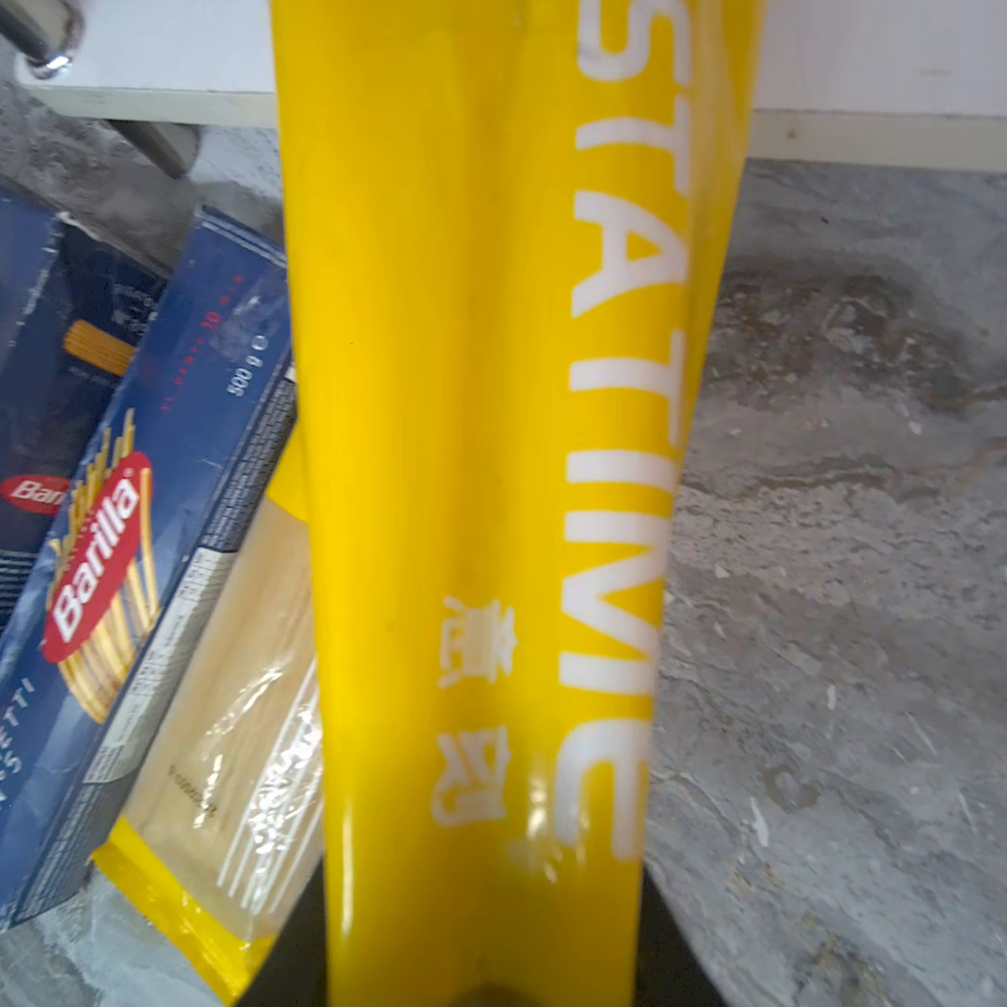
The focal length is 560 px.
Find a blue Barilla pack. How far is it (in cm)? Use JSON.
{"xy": [135, 560], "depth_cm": 21.4}
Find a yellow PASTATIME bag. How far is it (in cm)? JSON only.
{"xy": [515, 144], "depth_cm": 6.5}
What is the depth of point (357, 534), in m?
0.06
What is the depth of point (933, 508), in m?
0.17
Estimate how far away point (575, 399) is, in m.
0.06
